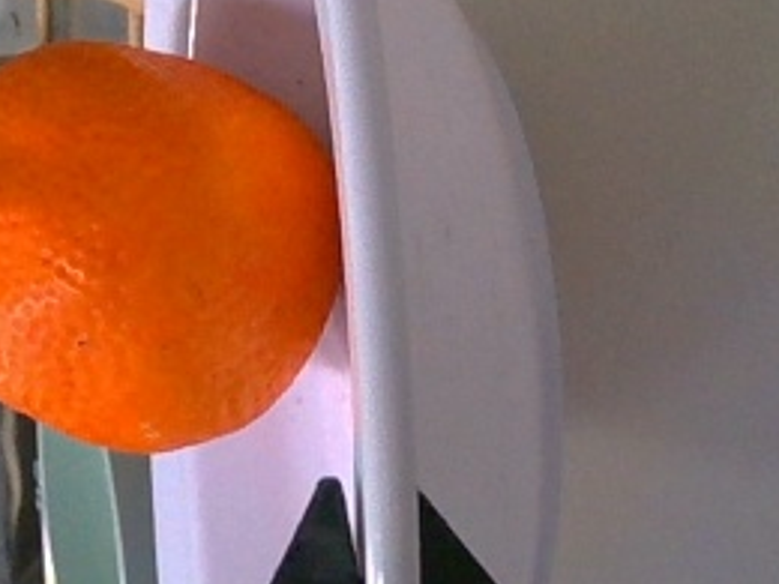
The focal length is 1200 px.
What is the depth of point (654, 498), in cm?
15.9
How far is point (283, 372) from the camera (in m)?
0.165
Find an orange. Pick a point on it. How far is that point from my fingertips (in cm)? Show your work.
Where the fingertips would meet: at (329, 513), depth: about 10.0 cm
Orange: at (130, 214), depth: about 15.5 cm
Forward = object depth - fingertip depth = 15.5 - 10.0 = 5.5 cm
Right of the fingertips: about -2.2 cm
Down from the fingertips: about -2.7 cm
Straight-line distance = sqrt(forward^2 + right^2 + down^2) = sqrt(5.5^2 + (-2.2)^2 + (-2.7)^2) = 6.5 cm
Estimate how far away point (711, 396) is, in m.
0.146
